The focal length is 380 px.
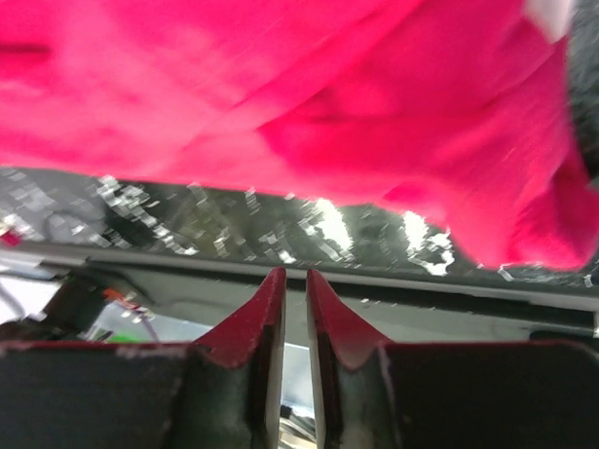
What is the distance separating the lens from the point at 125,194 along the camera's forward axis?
0.955 ft

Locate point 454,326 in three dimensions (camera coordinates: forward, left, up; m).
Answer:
(0.271, -0.111, -0.073)

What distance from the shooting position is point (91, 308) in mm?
489

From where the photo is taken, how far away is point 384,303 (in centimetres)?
28.2

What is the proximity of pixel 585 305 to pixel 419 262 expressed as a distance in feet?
0.33

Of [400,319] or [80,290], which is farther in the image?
[80,290]

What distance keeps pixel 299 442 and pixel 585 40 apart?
1.02 metres

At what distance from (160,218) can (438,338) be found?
0.24 metres

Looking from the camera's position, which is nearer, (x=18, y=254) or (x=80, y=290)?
(x=80, y=290)

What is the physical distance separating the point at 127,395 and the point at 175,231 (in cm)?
29.4

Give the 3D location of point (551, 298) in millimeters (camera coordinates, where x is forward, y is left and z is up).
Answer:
(226, -151, -44)

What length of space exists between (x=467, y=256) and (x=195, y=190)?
0.562 ft

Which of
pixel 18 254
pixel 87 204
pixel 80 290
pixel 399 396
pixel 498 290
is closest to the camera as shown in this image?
pixel 399 396

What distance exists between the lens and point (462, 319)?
26.1 cm

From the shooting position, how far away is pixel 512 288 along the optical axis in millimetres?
225

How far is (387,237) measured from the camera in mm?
219

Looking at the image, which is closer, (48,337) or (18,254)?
(48,337)

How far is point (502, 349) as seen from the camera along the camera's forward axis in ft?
0.11

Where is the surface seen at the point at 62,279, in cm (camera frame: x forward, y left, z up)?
(52.5, 32.9, -7.6)

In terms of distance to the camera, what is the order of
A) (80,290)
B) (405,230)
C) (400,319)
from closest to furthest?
(405,230) < (400,319) < (80,290)

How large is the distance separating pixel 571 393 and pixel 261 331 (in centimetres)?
6.4

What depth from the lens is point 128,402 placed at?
0.101 feet

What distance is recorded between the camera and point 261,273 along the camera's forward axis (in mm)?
324
